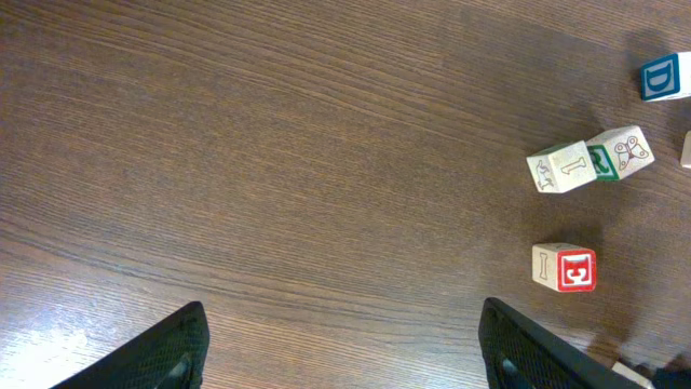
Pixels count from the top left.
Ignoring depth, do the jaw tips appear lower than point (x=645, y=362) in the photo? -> no
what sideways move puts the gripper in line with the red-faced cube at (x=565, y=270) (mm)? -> right by 160mm
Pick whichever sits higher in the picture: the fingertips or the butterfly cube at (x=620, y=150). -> the butterfly cube at (x=620, y=150)
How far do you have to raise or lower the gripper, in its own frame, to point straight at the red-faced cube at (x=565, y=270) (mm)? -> down by 89mm
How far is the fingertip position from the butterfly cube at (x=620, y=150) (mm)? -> 265mm
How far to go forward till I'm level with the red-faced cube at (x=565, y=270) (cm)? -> 13.4cm
